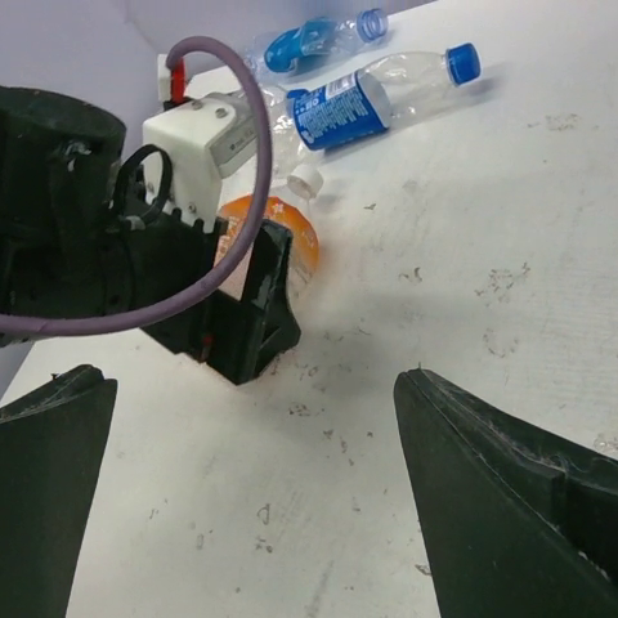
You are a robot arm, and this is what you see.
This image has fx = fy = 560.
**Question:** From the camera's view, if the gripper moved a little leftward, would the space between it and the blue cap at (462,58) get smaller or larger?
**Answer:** Larger.

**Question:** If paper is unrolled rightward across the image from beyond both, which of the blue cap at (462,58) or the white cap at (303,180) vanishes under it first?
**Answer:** The white cap.

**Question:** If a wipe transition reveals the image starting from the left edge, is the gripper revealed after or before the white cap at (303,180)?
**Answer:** Before.

